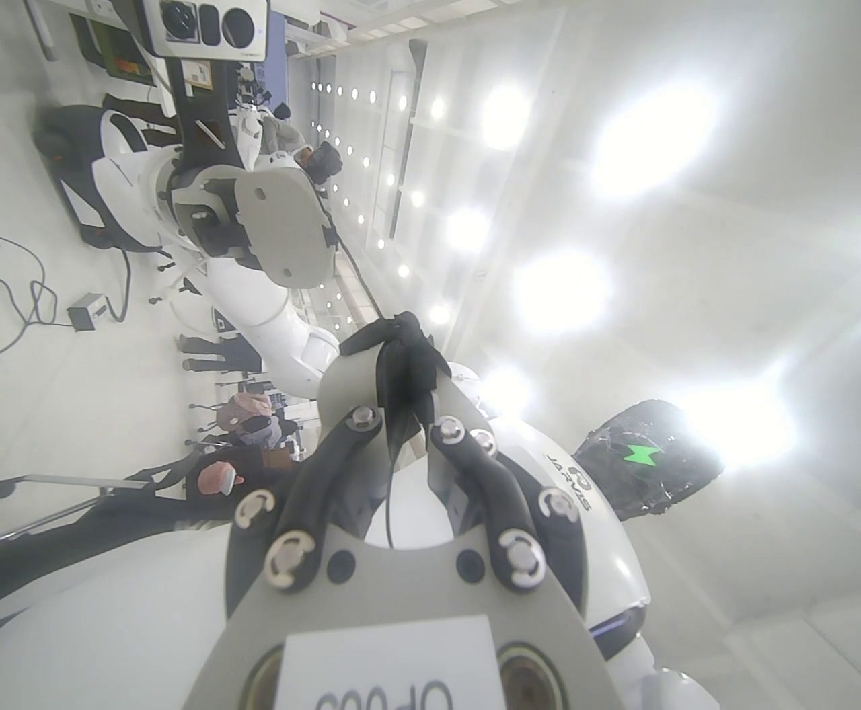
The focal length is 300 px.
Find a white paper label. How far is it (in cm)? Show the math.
Pixel: (385, 662)
Edges: (280, 662), (496, 662)
Apparent size = 496 - 280 = 216 px
Physical size ≈ 3.4 cm
Distance from the camera = focal length · physical size / apparent size = 300 · 3.4 / 216 = 4.7 cm
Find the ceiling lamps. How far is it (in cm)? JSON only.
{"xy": [648, 137], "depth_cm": 305.3}
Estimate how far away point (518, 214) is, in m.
4.225
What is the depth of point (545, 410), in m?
4.353
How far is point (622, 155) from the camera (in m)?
3.238
